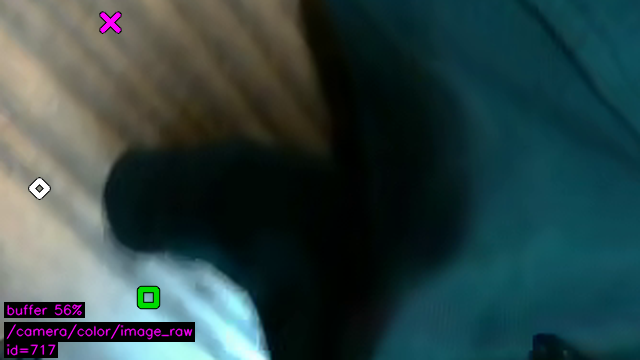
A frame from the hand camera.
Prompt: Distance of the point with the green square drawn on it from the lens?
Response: The depth is 12.9 cm.

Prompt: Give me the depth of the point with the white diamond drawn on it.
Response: The depth is 11.0 cm.

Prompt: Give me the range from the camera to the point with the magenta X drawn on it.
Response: Roughly 9.8 cm from the viewpoint.

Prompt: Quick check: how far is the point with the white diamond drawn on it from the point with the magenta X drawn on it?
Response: Looks like 3.4 cm.

